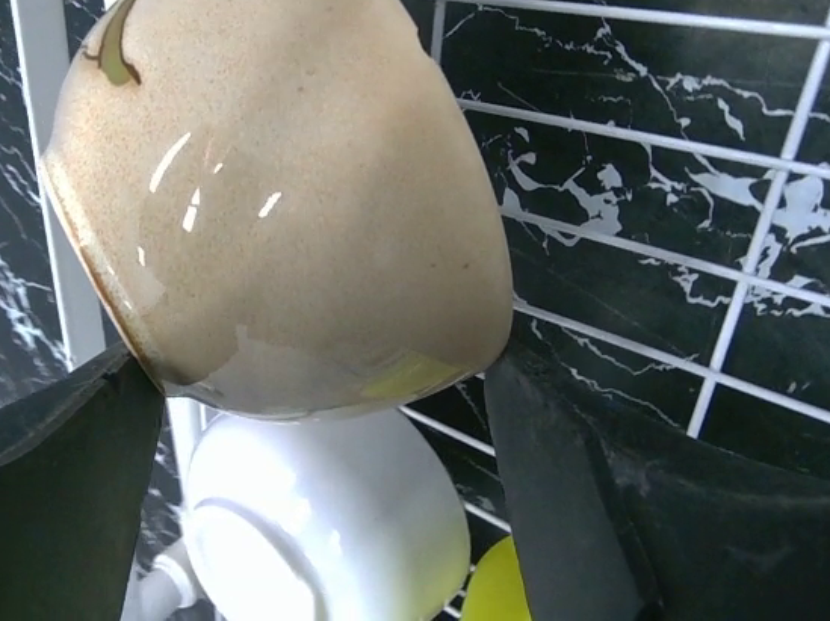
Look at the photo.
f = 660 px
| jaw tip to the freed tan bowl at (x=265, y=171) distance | 2.2 inches |
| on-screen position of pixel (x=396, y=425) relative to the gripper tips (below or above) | below |
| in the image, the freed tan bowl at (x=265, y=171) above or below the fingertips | above |
